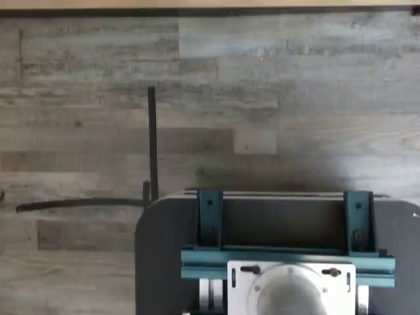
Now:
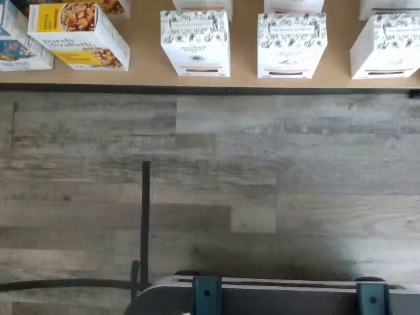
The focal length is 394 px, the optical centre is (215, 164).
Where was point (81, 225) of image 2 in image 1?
[93, 149]
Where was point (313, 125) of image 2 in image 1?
[315, 45]
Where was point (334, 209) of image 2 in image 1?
[333, 130]
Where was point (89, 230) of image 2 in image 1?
[101, 153]
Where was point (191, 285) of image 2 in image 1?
[195, 196]
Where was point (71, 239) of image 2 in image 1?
[86, 162]
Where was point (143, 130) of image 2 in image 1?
[146, 56]
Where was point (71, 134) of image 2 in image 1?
[77, 61]
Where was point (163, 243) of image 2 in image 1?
[171, 164]
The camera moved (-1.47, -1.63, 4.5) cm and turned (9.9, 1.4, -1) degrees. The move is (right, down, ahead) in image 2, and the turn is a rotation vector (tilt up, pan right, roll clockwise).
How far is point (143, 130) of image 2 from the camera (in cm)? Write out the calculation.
In image 1: (146, 56)
Lens distortion: small
Without the rotation = (146, 56) rotated by (-9.9, -1.4, 1) degrees = (140, 125)
Parallax in y = 125 - 130 = -5 px, too small to triangulate
Depth: about 98.0 cm
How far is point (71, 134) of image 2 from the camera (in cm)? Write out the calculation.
In image 1: (77, 61)
Lens distortion: small
Without the rotation = (77, 61) rotated by (-9.9, -1.4, 1) degrees = (72, 128)
Parallax in y = 128 - 134 = -6 px, too small to triangulate
Depth: about 99.7 cm
